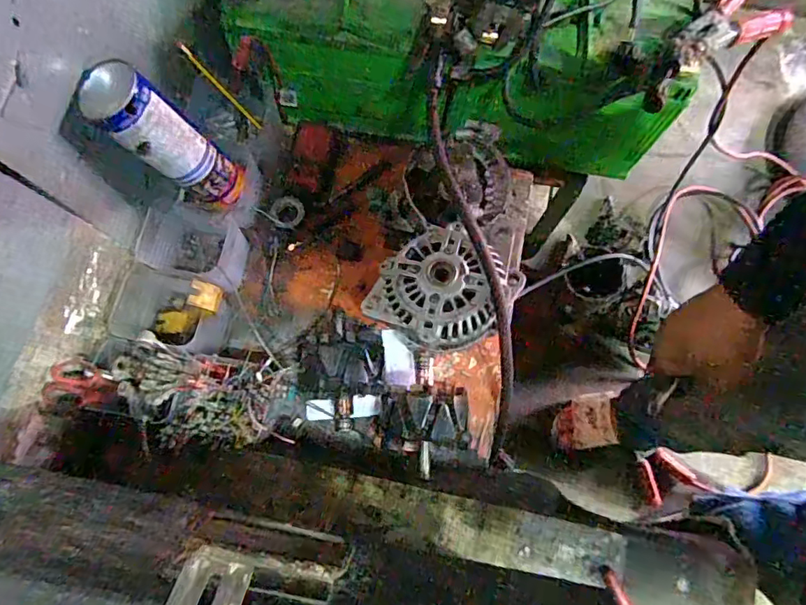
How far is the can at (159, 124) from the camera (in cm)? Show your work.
Edges: (82, 72), (240, 197)
Physical size ≈ 21.6 cm
Size in the image = √((240 - 82)² + (197 - 72)²) = 201 px
Focal length ≈ 520 px
Depth = focal length × physical size / size in the image = 520 × 21.6 / 201 = 55.9 cm
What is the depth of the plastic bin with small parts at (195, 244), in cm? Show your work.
Edges: (149, 218), (251, 218)
Physical size ≈ 13.2 cm
Size in the image = 251 - 149 = 102 px
Depth = focal length × physical size / size in the image = 520 × 13.2 / 102 = 67.3 cm
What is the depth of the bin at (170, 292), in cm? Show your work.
Edges: (116, 299), (228, 323)
Physical size ≈ 14.5 cm
Size in the image = √((228 - 116)² + (323 - 299)²) = 115 px
Depth = focal length × physical size / size in the image = 520 × 14.5 / 115 = 65.6 cm
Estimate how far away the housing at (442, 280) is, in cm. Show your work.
Edges: (391, 256), (494, 329)
Physical size ≈ 15.1 cm
Size in the image = √((494 - 391)² + (329 - 256)²) = 126 px
Depth = focal length × physical size / size in the image = 520 × 15.1 / 126 = 62.3 cm
